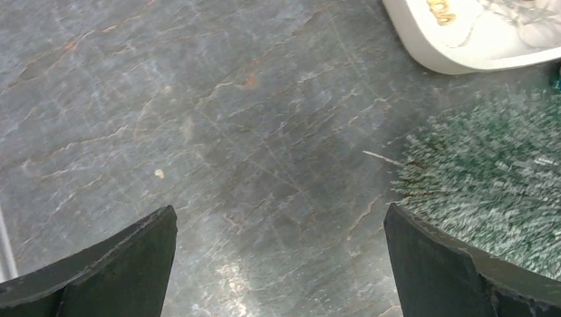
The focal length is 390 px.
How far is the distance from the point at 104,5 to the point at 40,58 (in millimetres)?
82

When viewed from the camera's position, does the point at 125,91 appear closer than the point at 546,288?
No

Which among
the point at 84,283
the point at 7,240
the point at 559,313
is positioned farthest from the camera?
the point at 7,240

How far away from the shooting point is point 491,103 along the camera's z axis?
16.02 inches

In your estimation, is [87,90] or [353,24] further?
[353,24]

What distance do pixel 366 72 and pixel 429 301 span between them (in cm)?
33.0

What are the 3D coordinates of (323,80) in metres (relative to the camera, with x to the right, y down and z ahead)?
(0.043, -0.080, 0.401)

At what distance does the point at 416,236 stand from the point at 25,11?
0.44 m

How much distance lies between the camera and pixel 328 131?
1.290ft

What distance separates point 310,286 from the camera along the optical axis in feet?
1.21

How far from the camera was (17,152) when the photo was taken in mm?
374

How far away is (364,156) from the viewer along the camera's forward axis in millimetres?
391

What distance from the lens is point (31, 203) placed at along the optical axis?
368 millimetres

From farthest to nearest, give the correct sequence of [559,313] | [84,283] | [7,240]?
[7,240], [84,283], [559,313]

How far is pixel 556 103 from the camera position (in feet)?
1.35

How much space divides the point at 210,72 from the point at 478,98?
0.28 m

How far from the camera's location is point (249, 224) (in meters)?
0.38

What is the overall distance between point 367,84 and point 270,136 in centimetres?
11.4

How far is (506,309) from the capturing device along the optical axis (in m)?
0.07

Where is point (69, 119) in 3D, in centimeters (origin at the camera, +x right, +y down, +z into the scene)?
(-20.4, -3.8, 38.2)

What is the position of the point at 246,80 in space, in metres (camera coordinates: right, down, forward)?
(-0.034, -0.079, 0.397)

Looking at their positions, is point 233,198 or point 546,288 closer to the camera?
point 546,288

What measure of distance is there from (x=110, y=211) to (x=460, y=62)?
0.34 m
